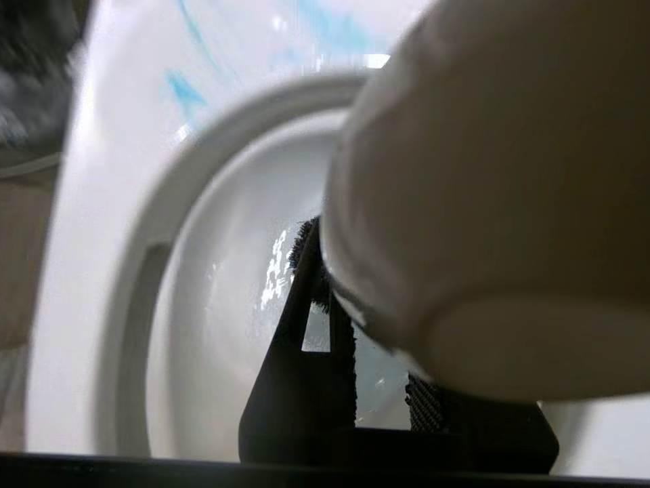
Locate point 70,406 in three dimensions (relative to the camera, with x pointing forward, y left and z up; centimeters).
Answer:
(26.1, 15.1, -9.6)

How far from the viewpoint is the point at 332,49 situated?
9.46 inches

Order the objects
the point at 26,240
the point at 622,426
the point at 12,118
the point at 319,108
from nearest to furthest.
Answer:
the point at 622,426 < the point at 319,108 < the point at 12,118 < the point at 26,240

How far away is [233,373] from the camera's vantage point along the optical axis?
1.252 feet

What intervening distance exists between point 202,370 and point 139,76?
0.23m

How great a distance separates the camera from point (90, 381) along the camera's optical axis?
26.1 centimetres

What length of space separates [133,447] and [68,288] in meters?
0.12

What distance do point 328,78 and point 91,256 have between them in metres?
0.17

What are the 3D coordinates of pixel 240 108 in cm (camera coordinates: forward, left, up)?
(25.1, 4.8, 7.8)

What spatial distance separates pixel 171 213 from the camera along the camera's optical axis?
0.29 metres

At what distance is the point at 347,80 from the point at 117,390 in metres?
0.24

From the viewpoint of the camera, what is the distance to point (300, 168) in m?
0.34

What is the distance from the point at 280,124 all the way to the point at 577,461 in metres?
0.27

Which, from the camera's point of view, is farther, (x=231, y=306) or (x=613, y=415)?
(x=231, y=306)

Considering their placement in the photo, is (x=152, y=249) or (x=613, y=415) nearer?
(x=613, y=415)

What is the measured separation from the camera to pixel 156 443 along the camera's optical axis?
0.32 meters

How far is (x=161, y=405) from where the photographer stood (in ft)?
1.07

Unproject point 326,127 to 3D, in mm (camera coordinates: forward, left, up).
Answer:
(313, -1, 84)

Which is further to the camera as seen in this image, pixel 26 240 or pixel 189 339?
pixel 26 240

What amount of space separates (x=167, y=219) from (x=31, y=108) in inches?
10.72

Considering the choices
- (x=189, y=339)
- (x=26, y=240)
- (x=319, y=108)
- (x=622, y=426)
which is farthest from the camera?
(x=26, y=240)

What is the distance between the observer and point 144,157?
0.26 meters

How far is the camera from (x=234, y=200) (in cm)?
33.8
